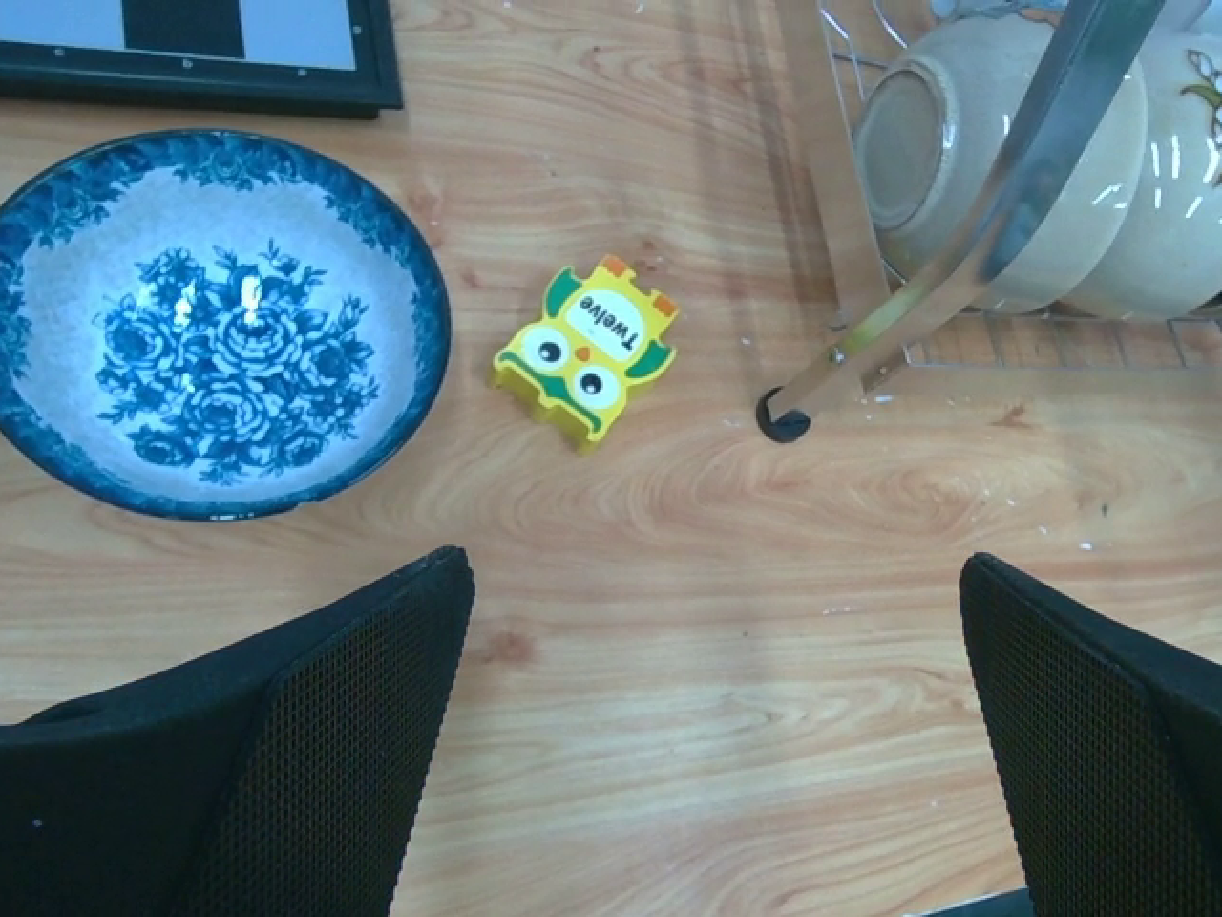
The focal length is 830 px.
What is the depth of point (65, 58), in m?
0.265
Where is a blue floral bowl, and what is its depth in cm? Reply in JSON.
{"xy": [203, 295], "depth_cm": 26.5}
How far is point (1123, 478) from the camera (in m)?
0.421
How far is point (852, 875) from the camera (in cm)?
30.5
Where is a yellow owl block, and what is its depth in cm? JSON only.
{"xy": [585, 354], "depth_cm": 30.7}
